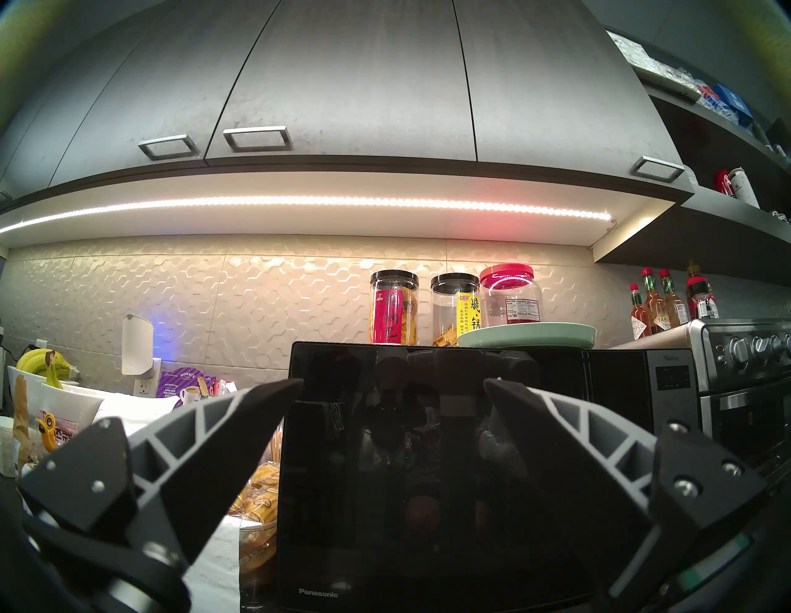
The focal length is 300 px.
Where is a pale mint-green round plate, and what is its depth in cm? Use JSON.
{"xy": [542, 333], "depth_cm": 31.8}
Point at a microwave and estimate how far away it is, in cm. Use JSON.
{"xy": [402, 513], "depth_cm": 28.1}
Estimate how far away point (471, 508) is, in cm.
28.3
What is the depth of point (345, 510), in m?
0.281
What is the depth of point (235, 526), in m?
0.263
